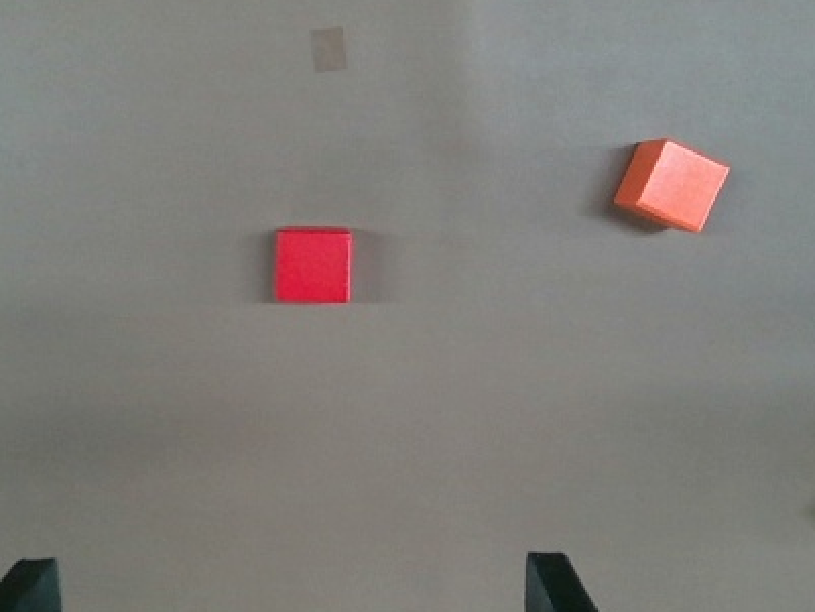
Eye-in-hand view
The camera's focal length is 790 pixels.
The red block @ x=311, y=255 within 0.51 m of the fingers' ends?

yes

